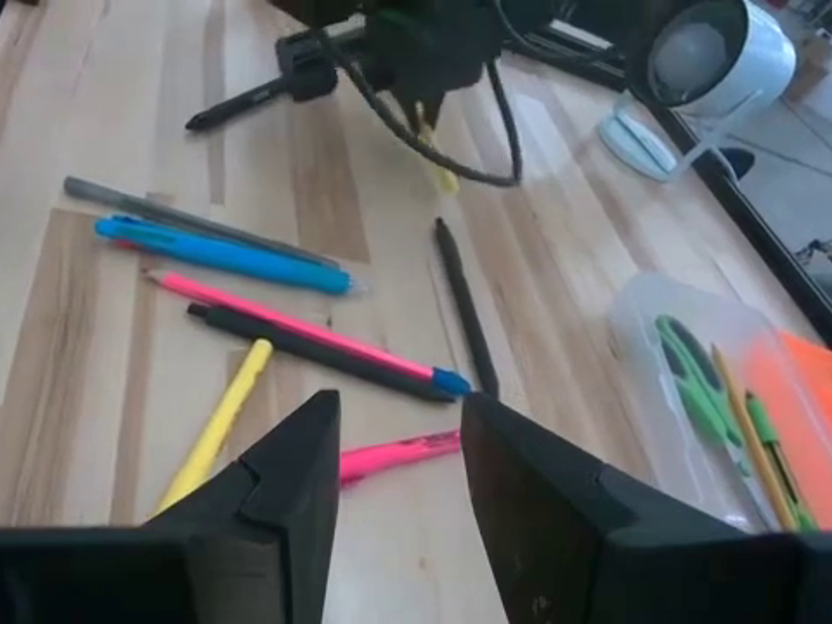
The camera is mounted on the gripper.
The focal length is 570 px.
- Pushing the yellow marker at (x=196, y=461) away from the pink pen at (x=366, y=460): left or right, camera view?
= left
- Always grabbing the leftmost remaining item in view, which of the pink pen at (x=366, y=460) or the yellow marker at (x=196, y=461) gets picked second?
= the pink pen
